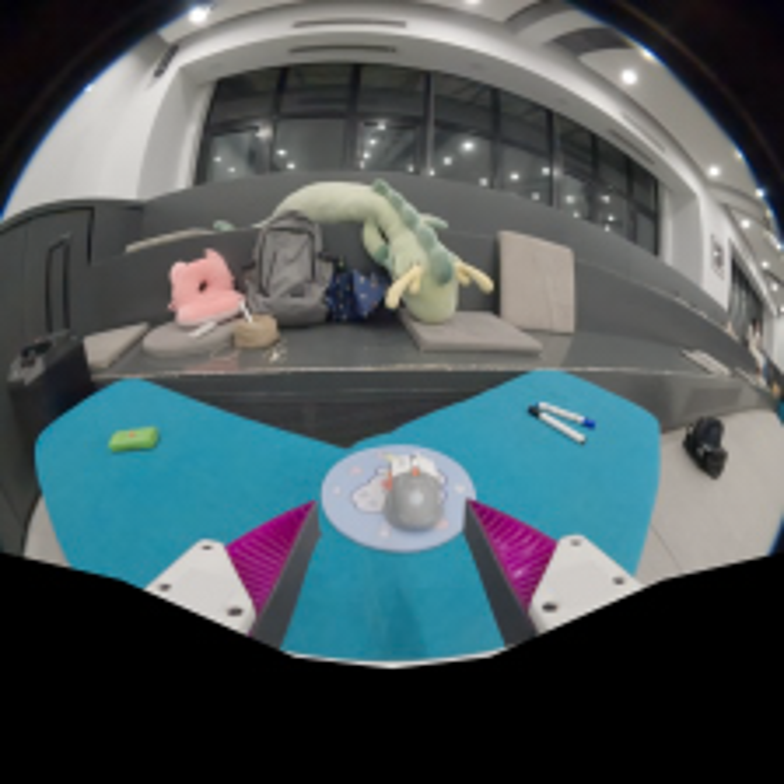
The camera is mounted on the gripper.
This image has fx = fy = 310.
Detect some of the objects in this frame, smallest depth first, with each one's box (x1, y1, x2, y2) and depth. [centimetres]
1. gray ball: [385, 472, 444, 532]; 32.5 cm
2. light blue round mat: [322, 444, 476, 553]; 37.9 cm
3. gray backpack: [245, 210, 332, 326]; 101.3 cm
4. green dragon plush: [273, 178, 494, 322]; 102.2 cm
5. pink plush pillow: [168, 248, 242, 326]; 103.0 cm
6. beige seat cushion: [399, 308, 542, 354]; 105.6 cm
7. dark blue bag: [326, 270, 388, 322]; 110.6 cm
8. beige seat cushion: [500, 231, 578, 332]; 129.2 cm

